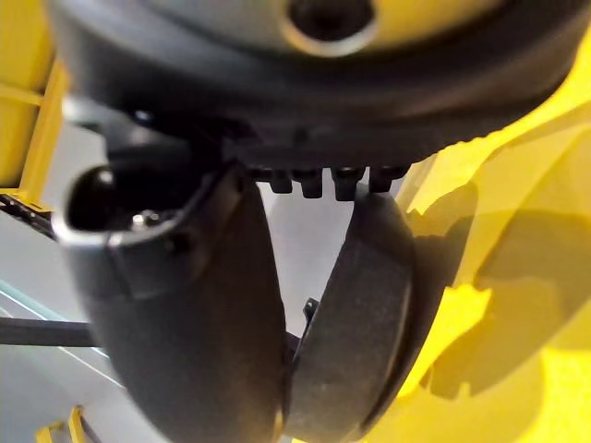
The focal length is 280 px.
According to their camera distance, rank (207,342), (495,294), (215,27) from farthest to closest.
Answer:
(495,294)
(207,342)
(215,27)

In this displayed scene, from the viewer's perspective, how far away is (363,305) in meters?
0.105

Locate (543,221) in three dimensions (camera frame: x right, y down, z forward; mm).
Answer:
(72, -2, 84)

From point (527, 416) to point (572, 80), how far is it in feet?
0.375

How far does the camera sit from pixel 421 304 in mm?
109

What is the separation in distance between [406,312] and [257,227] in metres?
0.069

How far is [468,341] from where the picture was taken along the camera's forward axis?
88mm

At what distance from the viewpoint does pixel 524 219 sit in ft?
0.300

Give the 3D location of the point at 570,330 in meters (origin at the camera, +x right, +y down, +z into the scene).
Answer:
(0.060, 0.023, 0.062)

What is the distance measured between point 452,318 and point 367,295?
0.030 meters

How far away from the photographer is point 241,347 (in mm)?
70

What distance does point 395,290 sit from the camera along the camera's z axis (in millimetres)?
106

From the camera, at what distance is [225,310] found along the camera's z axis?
0.204 ft

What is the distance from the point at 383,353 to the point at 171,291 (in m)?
0.076

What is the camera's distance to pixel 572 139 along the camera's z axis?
0.289 feet

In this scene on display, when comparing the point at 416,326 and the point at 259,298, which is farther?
the point at 416,326

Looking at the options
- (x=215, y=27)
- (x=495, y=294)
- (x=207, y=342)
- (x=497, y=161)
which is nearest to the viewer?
(x=215, y=27)

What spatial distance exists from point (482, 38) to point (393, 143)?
0.024 meters

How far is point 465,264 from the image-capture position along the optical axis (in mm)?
107

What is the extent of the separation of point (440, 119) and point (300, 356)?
0.266 ft

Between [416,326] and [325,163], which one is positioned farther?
[416,326]

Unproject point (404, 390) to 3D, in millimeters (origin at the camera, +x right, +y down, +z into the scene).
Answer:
(36, 57, 99)

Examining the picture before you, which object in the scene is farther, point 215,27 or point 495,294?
point 495,294
